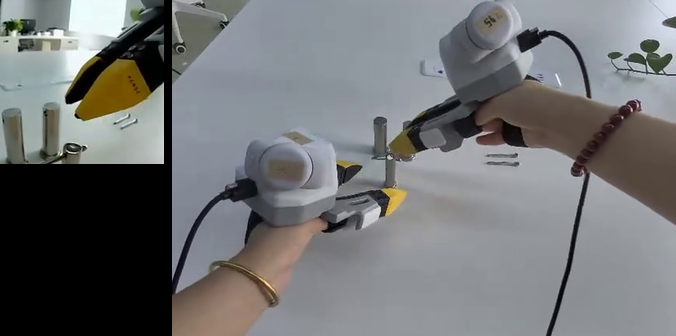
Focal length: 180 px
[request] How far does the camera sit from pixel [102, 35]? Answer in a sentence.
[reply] The camera depth at pixel [102, 35] is 3606 mm.
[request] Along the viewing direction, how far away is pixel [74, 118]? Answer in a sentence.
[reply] By my estimate, pixel [74, 118] is 290 mm from the camera.
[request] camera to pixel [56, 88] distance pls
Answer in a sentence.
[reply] Pixel [56, 88] lies at roughly 421 mm from the camera.
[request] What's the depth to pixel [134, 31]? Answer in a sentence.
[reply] Seen from the camera, pixel [134, 31] lies at a depth of 143 mm.
